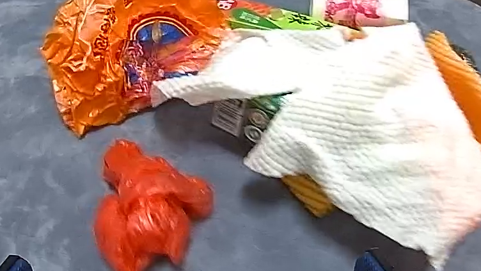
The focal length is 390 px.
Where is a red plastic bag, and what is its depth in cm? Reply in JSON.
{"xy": [141, 221], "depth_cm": 18.3}
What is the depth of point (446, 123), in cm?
18.5
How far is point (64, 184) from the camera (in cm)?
23.8
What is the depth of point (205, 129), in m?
0.270
